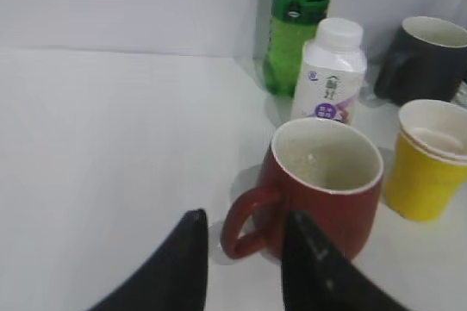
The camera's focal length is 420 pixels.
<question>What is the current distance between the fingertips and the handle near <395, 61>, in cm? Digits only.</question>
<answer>40.4</answer>
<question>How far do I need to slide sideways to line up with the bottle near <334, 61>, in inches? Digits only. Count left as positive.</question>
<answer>-3.3</answer>
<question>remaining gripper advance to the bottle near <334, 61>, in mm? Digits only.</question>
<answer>270</answer>
